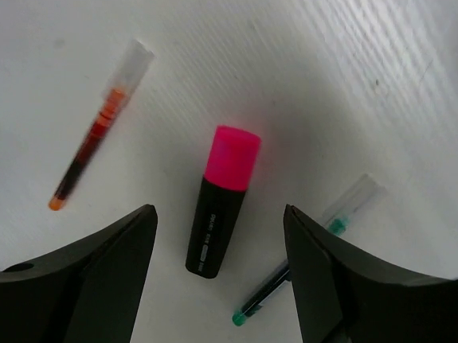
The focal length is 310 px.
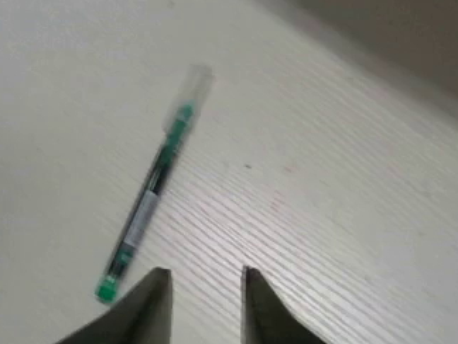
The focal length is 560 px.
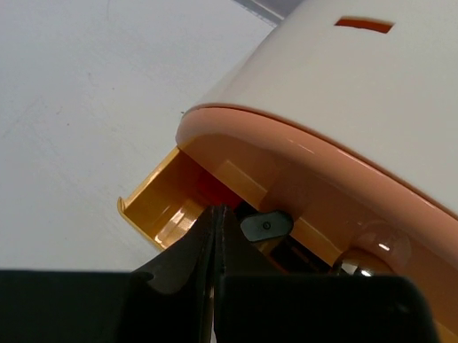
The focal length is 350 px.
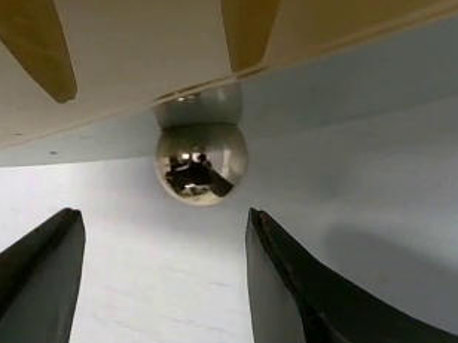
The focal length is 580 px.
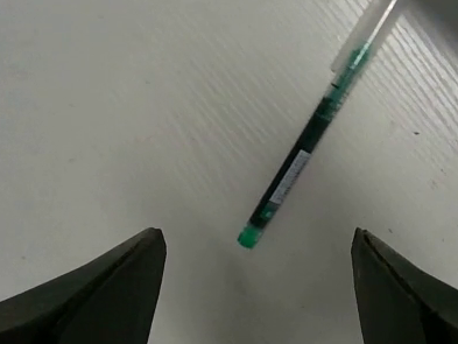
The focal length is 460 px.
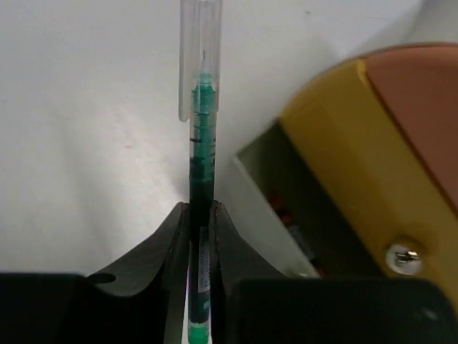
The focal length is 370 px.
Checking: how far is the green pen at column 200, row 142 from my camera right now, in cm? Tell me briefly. 14.1 centimetres from the camera.
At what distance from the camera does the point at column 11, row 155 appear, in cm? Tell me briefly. Somewhere near 27.4 centimetres.
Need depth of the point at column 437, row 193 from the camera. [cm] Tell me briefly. The point at column 437, row 193 sits about 18.7 centimetres away.
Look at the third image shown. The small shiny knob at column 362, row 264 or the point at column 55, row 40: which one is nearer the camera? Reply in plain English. The small shiny knob at column 362, row 264, by the look of it.
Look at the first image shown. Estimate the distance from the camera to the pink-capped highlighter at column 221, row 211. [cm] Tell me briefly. Looks like 18.8 centimetres.
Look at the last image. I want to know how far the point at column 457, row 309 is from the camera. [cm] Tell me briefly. 22.6 centimetres or so.
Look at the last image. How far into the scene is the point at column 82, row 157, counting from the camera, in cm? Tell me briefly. The point at column 82, row 157 sits about 29.2 centimetres away.
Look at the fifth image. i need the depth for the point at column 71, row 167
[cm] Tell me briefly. Somewhere near 26.3 centimetres.
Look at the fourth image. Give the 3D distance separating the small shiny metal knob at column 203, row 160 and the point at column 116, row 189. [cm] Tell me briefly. About 13.1 centimetres, straight-line.
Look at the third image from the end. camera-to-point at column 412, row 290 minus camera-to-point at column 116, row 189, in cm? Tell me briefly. I'd say -9.7 centimetres.
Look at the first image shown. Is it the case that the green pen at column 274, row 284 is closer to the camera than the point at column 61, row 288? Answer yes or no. no
